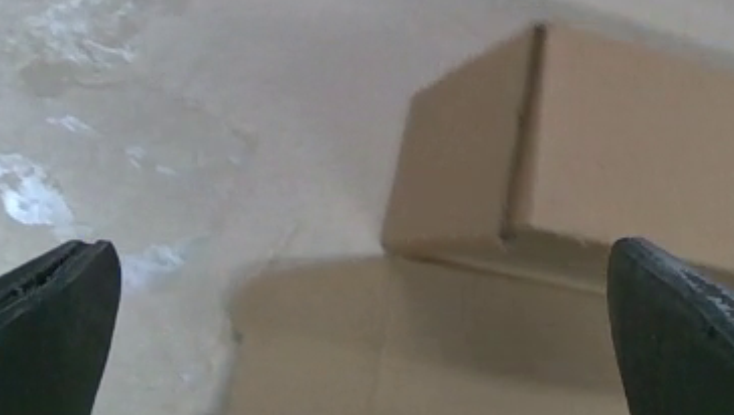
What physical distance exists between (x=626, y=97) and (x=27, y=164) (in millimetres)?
165

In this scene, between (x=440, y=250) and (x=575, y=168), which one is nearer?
(x=575, y=168)

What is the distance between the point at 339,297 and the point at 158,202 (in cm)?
6.2

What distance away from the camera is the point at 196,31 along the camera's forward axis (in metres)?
0.264

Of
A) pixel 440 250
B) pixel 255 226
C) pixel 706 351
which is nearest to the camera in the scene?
pixel 706 351

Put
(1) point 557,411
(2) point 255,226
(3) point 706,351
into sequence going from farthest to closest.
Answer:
(1) point 557,411 → (2) point 255,226 → (3) point 706,351

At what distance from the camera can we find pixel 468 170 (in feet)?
0.706

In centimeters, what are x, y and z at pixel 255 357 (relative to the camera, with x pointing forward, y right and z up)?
(26.4, -3.3, -4.4)

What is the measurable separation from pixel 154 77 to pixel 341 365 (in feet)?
0.340

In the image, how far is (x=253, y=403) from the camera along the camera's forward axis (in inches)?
10.34

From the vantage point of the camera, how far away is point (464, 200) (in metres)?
0.213

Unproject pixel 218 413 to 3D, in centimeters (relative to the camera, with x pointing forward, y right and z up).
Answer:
(26.0, -4.3, -5.9)

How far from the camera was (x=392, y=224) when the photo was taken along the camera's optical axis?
0.273m

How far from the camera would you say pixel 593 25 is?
0.992 feet

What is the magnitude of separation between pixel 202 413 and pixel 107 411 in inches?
1.03

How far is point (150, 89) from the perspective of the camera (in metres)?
0.259

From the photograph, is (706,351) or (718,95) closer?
(706,351)

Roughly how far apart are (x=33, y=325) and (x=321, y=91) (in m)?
0.168

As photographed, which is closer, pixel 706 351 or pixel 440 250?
pixel 706 351

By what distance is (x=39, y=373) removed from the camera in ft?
0.393

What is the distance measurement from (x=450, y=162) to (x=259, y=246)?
2.69 inches

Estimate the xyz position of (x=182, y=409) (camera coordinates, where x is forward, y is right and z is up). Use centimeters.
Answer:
(25.7, -5.2, -5.7)

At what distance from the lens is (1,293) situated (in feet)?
0.381
